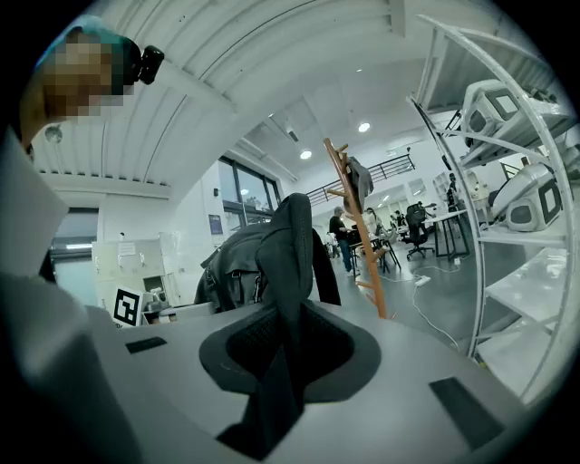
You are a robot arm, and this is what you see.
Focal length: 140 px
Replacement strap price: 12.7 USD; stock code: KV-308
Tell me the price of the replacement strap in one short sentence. The replacement strap costs 12.7 USD.
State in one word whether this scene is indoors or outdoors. Indoors
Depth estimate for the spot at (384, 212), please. 4.97 meters.
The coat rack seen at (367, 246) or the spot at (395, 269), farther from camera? The spot at (395, 269).
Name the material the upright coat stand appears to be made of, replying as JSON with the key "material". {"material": "wood"}
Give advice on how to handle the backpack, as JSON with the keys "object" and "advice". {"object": "backpack", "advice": "Grip it firmly by a strap or top handle and lift slowly, since the soft fabric can sag and its contents may shift."}
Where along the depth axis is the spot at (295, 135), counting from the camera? 4.07 meters.
